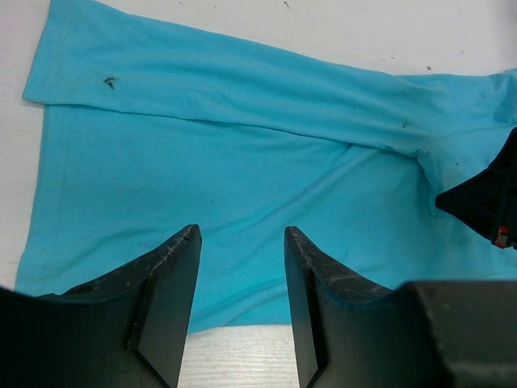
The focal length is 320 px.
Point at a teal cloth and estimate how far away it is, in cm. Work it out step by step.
Position in the image: (178, 125)
Edge pixels: (41, 149), (453, 217)
Size in pixels = √((453 - 41)² + (217 - 149)²) = 418 px
Actual size ≈ 42.6 cm
Distance from the camera = focal length × actual size / size in pixels = 320 × 42.6 / 418 = 32.6 cm
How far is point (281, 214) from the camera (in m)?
0.313
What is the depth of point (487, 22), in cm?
47.4
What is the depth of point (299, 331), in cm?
10.1
